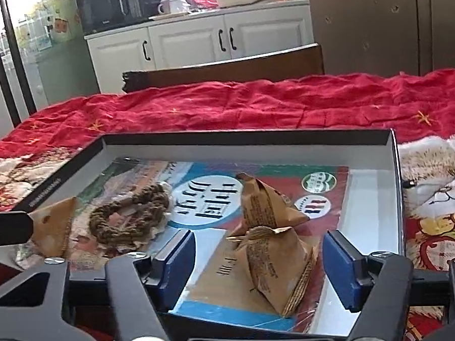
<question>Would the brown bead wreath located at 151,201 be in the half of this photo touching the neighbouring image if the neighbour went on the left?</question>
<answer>yes</answer>
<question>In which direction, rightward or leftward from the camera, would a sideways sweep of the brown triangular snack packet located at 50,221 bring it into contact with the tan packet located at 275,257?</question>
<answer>rightward</answer>
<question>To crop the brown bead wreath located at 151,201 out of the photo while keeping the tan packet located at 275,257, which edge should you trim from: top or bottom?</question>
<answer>top</answer>
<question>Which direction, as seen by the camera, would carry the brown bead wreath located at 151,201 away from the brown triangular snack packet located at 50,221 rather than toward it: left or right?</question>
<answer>right</answer>
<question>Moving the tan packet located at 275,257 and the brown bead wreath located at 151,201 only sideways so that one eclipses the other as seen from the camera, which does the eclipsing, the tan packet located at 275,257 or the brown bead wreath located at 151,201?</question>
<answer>the tan packet</answer>
